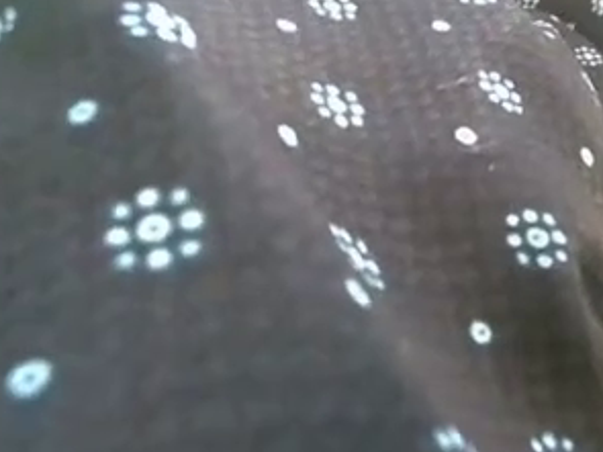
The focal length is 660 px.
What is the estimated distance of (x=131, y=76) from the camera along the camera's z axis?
0.214 ft

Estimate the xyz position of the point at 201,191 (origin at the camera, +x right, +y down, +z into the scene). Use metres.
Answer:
(-0.008, -0.003, 0.060)

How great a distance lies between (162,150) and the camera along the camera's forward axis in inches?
2.41

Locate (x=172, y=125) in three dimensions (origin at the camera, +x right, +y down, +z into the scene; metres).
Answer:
(-0.011, -0.009, 0.062)

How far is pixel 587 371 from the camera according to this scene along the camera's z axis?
0.064 metres

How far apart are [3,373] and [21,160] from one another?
0.75 inches

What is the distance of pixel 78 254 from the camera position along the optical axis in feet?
0.187

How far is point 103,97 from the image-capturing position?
6.4 centimetres

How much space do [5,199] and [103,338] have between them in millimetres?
16

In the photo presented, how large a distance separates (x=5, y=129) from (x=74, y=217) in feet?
0.040

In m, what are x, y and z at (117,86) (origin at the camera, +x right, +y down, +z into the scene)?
(-0.017, -0.013, 0.065)

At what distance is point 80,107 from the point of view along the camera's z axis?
0.210ft

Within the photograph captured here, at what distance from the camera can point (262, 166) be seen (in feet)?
0.205

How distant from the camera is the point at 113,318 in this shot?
54 millimetres

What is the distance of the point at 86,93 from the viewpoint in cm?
6.5
